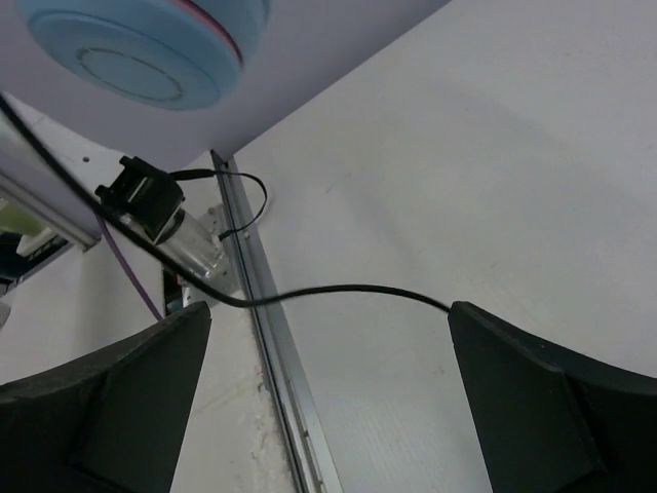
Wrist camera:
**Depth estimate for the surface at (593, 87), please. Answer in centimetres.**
44.0 cm

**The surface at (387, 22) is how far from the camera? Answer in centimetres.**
73.8 cm

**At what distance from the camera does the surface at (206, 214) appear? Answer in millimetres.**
637 mm

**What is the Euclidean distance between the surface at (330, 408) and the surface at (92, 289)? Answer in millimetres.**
524 mm

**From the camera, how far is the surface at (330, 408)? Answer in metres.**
0.361 m

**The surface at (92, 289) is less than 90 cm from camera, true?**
Yes

